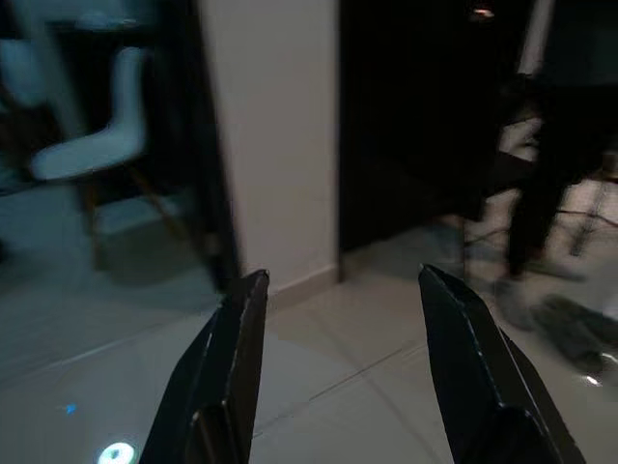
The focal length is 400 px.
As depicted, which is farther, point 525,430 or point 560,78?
point 560,78

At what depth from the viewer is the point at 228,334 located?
79 millimetres

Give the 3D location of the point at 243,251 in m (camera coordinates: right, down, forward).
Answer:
(-0.181, 0.048, 1.042)

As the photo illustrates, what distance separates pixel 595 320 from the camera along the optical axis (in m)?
1.090

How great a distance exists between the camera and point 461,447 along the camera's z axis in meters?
0.076

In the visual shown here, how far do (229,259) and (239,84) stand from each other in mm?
460

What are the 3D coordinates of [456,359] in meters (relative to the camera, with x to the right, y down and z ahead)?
(0.030, 0.026, 0.082)

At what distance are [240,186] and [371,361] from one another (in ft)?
1.832

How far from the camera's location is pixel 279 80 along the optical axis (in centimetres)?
88.0

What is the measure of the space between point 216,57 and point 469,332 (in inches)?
33.74

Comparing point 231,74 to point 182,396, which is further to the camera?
point 231,74

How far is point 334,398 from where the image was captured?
37.12 inches

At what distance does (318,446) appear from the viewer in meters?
0.853

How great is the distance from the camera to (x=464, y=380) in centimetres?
7.8

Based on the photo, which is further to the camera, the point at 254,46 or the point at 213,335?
the point at 254,46

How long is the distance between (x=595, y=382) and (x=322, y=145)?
2.896 ft

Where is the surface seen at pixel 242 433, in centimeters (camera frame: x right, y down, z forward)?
(-1.3, 3.7, 7.3)

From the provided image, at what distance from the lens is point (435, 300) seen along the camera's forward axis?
97 millimetres

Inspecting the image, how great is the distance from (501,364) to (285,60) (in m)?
0.899

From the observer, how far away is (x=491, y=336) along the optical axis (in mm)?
77
